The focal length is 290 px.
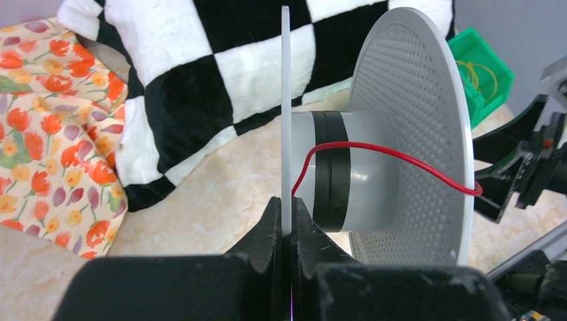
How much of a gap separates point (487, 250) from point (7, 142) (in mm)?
872

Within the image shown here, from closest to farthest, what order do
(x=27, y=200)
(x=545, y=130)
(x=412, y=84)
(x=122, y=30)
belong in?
(x=412, y=84), (x=545, y=130), (x=122, y=30), (x=27, y=200)

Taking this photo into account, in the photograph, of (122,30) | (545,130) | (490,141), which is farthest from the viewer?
(122,30)

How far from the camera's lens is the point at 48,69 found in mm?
500

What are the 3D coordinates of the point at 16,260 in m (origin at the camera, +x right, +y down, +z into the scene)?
(-0.408, 0.150, 0.430)

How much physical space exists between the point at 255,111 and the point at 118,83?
0.860 feet

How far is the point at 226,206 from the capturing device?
505 millimetres

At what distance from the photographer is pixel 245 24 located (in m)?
0.388

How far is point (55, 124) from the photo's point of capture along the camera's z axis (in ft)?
1.437

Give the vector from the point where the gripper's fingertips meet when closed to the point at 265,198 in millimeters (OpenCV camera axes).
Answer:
(-40, 48, 371)

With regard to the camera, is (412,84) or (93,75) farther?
(93,75)

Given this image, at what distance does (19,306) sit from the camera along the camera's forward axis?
0.416 metres

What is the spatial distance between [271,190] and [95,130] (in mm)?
311

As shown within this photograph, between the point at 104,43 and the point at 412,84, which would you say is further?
the point at 104,43

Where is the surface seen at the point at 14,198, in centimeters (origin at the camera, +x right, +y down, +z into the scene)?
(-42.7, 6.0, 44.6)

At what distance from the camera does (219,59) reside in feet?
1.279

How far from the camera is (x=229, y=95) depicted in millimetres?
411

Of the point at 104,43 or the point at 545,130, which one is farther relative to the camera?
the point at 104,43

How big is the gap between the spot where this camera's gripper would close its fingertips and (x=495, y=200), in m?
0.284

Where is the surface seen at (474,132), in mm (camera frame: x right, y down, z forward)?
(418, -64, 643)

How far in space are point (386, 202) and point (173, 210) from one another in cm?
40.3

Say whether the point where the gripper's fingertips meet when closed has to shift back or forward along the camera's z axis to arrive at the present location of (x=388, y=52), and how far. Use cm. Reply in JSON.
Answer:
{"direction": "forward", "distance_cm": 3.3}

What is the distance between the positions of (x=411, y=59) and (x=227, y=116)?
13.10 inches

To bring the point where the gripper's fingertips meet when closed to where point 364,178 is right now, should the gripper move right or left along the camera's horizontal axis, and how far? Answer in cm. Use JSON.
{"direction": "right", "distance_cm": 4.7}

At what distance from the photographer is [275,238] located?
0.091m

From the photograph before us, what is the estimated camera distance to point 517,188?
0.298 m

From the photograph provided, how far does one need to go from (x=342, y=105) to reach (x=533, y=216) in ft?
1.547
